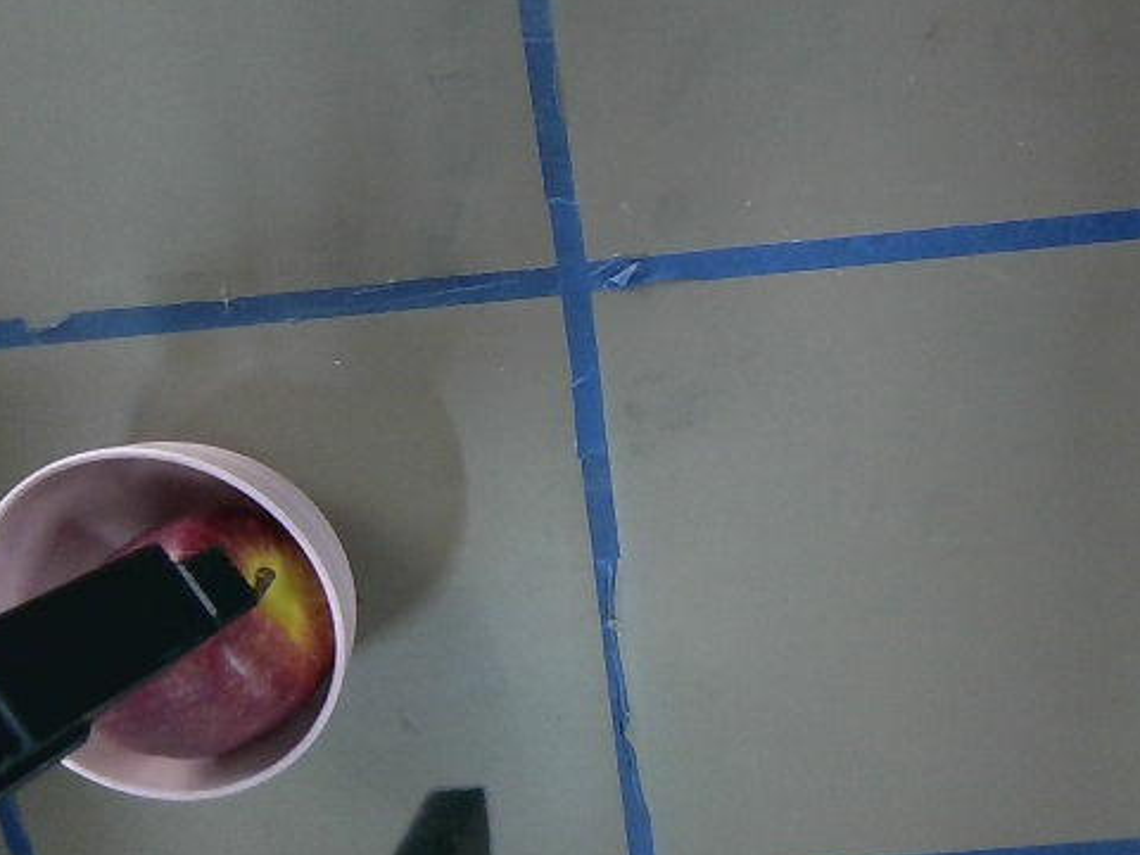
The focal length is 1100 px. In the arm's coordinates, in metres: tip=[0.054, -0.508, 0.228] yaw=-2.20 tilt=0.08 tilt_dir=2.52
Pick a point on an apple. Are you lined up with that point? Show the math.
Apple: pixel (260, 647)
Spot straight below the gripper: (775, 459)
Gap right in the picture ≈ -0.157 m
Gap up in the picture ≈ -0.040 m
Picture right, in the arm's axes = (cos(yaw), sin(yaw)) = (cos(-2.20), sin(-2.20)) = (-0.589, -0.808)
Picture up, in the arm's axes = (-sin(yaw), cos(yaw)) = (0.808, -0.589)
Move = gap right · picture right + gap up · picture up = -0.157 · (-0.589, -0.808) + (-0.040) · (0.808, -0.589) = (0.060, 0.150) m
Target = tip + move = (0.054, -0.508) + (0.060, 0.150) = (0.114, -0.358) m
Length of the move = √(0.060² + 0.150²) = 0.162 m
Lined up (within 0.02 m)? 0.162 ≥ 0.02, so no
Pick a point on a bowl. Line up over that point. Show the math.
Bowl: pixel (43, 495)
Spot straight below the gripper: (775, 459)
Gap right in the picture ≈ -0.231 m
Gap up in the picture ≈ 0.003 m
Picture right, in the arm's axes = (cos(yaw), sin(yaw)) = (cos(-2.20), sin(-2.20)) = (-0.589, -0.808)
Picture up, in the arm's axes = (-sin(yaw), cos(yaw)) = (0.808, -0.589)
Move = gap right · picture right + gap up · picture up = -0.231 · (-0.589, -0.808) + 0.003 · (0.808, -0.589) = (0.138, 0.185) m
Target = tip + move = (0.054, -0.508) + (0.138, 0.185) = (0.192, -0.323) m
Length of the move = √(0.138² + 0.185²) = 0.231 m
Lined up already (within 0.02 m)? 0.231 ≥ 0.02, so no
